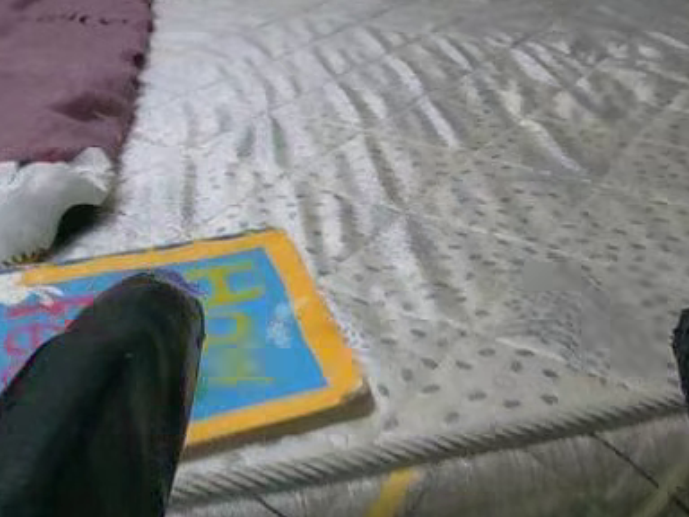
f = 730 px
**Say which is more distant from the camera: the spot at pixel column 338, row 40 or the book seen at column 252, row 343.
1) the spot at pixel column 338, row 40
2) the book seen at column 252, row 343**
1

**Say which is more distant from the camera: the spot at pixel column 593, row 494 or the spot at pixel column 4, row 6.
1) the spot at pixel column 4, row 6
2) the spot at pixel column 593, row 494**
1

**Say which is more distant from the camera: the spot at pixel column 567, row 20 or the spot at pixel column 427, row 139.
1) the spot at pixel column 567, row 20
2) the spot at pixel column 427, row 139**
1

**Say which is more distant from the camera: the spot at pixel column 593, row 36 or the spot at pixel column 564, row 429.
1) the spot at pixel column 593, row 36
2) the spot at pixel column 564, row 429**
1

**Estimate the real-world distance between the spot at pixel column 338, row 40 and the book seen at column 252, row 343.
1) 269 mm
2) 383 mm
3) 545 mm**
3

